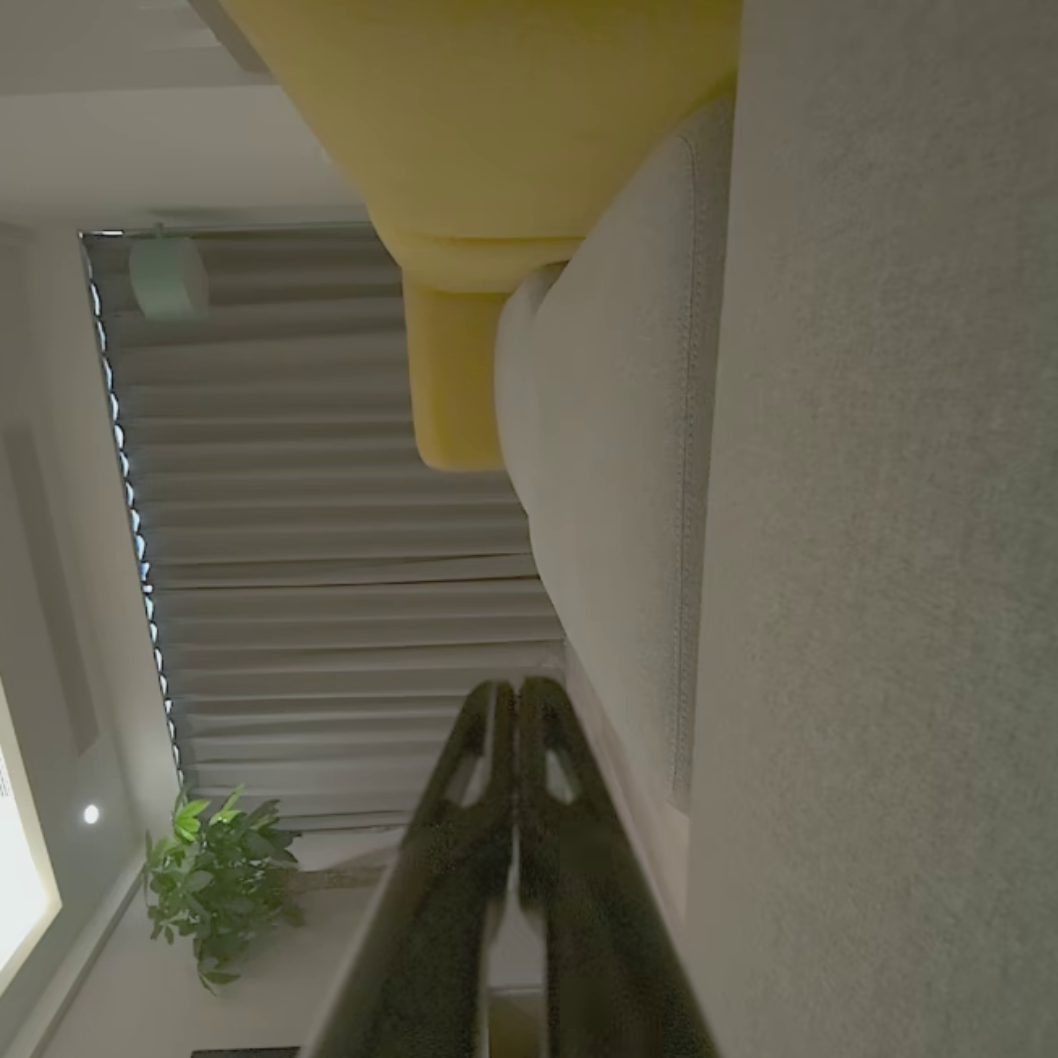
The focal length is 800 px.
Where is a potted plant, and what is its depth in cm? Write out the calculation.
Pixel: (217, 877)
Edge pixels: (214, 805), (231, 980)
Size in pixels = √((231 − 214)² + (980 − 805)²) = 176 px
True size ≈ 74.5 cm
Distance from the camera = focal length × true size ÷ size in pixels = 800 × 74.5 ÷ 176 = 338.6 cm
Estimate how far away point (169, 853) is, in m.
3.45
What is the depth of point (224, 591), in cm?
384.3
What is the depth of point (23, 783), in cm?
306.8
